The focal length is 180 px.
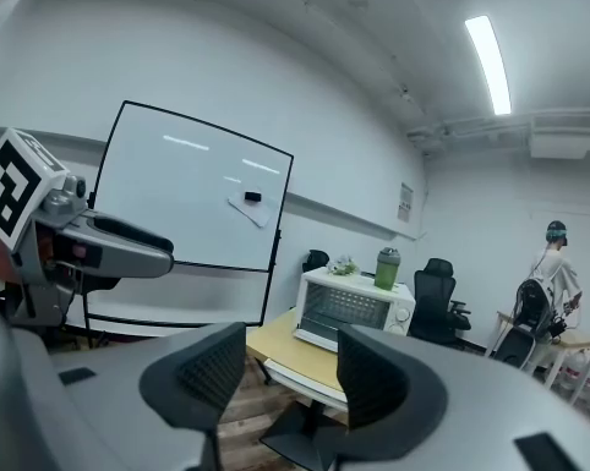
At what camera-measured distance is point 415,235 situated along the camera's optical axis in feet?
9.509

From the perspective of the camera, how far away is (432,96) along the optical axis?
174.5 centimetres

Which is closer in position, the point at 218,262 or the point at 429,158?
the point at 218,262

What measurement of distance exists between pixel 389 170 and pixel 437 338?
2113 mm

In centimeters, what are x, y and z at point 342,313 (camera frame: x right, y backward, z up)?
(23.8, -87.6, -39.6)

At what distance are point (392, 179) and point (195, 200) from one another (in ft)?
7.977

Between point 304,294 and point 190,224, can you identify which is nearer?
point 304,294

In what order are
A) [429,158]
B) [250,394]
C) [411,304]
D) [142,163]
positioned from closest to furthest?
[411,304]
[142,163]
[250,394]
[429,158]

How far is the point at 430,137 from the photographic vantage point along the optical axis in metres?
2.334

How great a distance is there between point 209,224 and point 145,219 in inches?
15.26

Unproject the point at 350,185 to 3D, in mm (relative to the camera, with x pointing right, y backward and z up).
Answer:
(602, -1910, 543)

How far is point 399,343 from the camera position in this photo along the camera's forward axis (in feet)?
0.214

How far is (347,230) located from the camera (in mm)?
2155

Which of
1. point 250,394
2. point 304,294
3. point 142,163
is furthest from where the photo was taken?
point 250,394

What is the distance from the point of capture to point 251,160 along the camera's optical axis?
3.849ft

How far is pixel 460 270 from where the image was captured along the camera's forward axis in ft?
7.455

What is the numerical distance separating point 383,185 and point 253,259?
1.935m

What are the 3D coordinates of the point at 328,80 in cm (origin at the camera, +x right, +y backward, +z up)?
(36.2, -161.5, 166.7)

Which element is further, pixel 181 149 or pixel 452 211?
pixel 452 211

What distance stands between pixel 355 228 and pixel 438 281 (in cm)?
121.8

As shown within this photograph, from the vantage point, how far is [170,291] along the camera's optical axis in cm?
121.6

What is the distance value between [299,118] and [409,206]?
2.234 m

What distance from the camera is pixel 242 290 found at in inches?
60.26
